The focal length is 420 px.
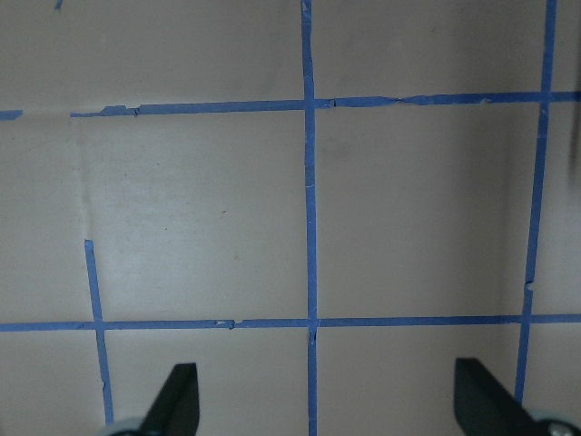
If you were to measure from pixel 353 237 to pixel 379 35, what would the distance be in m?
0.21

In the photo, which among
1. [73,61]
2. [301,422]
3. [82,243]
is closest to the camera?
[73,61]

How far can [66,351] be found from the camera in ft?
1.63

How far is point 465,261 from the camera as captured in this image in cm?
46.3

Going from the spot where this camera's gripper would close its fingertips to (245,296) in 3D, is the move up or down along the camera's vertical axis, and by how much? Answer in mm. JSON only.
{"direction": "down", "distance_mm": 31}

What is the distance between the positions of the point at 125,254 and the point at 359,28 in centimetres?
34.5

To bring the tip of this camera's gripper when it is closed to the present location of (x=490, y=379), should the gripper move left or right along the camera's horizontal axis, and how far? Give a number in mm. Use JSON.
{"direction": "right", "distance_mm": 48}

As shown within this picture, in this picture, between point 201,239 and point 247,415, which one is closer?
point 201,239

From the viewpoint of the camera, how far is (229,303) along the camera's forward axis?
47.9 centimetres

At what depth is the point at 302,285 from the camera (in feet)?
1.55

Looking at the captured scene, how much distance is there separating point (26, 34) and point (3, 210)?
190mm

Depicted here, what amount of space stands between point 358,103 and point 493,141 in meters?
0.15

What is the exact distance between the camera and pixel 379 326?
0.48 m

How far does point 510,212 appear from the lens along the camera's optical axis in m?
0.45

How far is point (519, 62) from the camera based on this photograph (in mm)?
421

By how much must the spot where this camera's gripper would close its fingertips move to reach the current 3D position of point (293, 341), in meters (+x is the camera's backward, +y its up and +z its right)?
(-0.326, -0.085, -0.010)

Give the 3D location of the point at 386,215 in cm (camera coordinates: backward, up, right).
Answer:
(-45.5, 0.3, 10.1)

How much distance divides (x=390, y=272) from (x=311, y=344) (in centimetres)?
12.3

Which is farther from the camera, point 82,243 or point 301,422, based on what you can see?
point 301,422

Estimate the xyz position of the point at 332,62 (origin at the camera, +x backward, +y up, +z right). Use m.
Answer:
(-0.426, 0.157, 0.041)

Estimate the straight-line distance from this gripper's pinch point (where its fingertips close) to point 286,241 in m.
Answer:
0.31

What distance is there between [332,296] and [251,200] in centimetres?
14.1

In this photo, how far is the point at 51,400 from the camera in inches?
20.09

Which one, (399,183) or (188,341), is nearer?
(399,183)

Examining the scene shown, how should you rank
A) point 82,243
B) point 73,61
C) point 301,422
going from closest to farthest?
1. point 73,61
2. point 82,243
3. point 301,422

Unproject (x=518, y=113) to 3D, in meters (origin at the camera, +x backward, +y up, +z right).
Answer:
(-0.430, 0.107, 0.231)

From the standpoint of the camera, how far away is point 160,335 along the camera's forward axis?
490 mm
